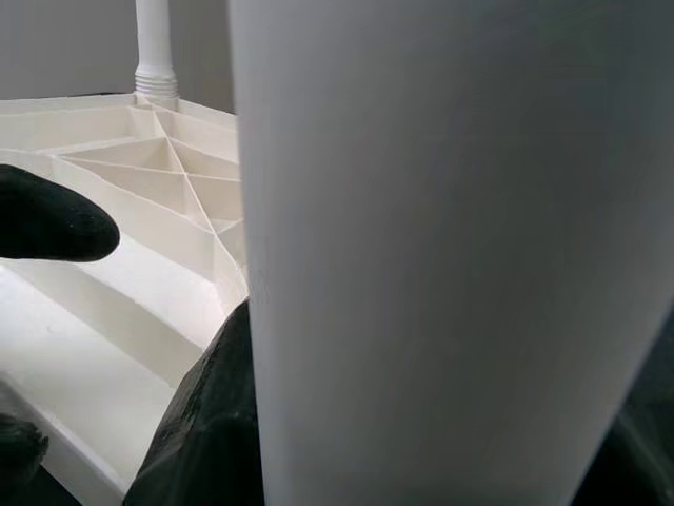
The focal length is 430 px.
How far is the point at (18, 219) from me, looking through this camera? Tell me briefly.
The camera is separated from the point at (18, 219) by 12.2cm.
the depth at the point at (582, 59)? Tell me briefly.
The range from the camera to the point at (582, 59) is 4.1cm.
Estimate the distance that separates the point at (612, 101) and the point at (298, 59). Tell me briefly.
The distance from the point at (612, 101) to the point at (298, 59) is 3.2cm.
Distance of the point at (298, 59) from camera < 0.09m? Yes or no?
yes
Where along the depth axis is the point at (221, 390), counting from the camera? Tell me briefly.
The estimated depth of the point at (221, 390) from the camera is 6.2cm.
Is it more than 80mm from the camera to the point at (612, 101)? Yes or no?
no
